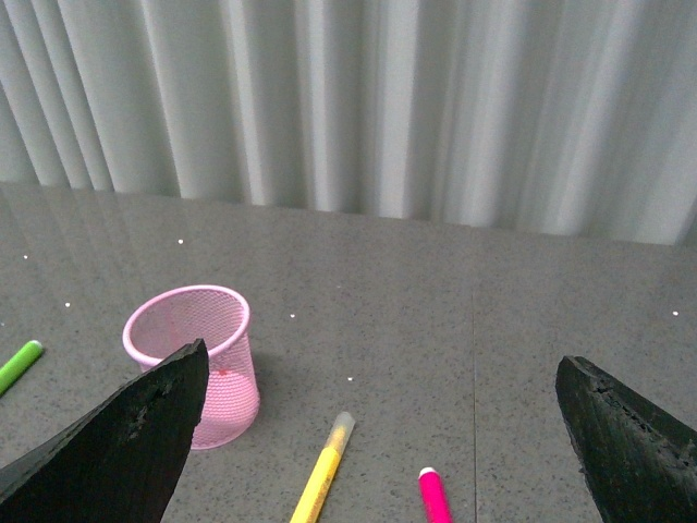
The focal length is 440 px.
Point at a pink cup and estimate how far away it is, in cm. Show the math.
Position in the image: (211, 313)
Endpoints: (164, 293), (251, 422)
Size in the image = sqrt((251 - 164)^2 + (422 - 293)^2) = 156 px
True size: about 12.4 cm
Depth = focal length * true size / size in the image = 440 * 12.4 / 156 = 35.0 cm
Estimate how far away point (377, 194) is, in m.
0.694
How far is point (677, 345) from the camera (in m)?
0.435
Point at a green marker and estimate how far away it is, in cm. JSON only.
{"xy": [27, 354], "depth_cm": 40.9}
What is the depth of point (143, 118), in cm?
72.1
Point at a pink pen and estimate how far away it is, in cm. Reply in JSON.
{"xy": [429, 479], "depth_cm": 30.2}
